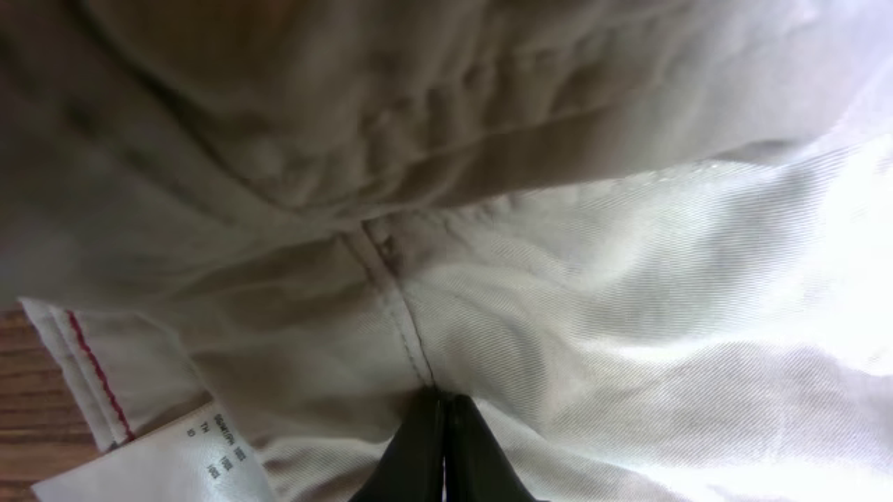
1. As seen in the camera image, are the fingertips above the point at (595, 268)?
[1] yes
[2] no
2
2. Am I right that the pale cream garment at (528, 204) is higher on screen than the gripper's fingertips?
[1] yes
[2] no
1
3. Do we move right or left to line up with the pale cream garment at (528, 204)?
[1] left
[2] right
2
